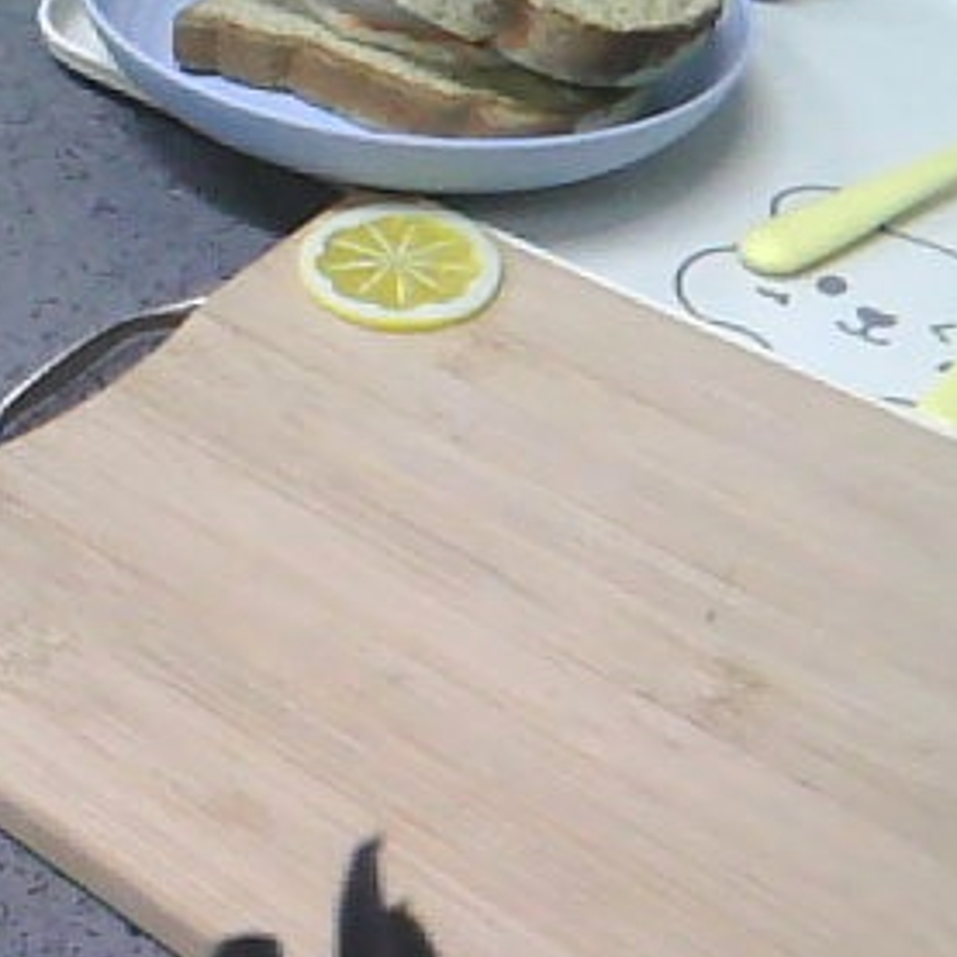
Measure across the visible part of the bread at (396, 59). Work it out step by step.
Real span ≈ 13.6 cm
Edges: (205, 0), (600, 124)
Span in the image = √((600 − 205)² + (124 − 0)²) = 414 px
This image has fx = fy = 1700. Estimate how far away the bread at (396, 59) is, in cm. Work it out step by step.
Depth = focal length × real span / span in the image = 1700 × 13.6 / 414 = 55.8 cm
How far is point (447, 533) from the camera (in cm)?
41.5
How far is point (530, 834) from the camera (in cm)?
35.3
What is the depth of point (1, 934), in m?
0.352
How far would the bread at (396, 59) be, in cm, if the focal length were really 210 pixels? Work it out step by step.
Depth = focal length × real span / span in the image = 210 × 13.6 / 414 = 6.9 cm
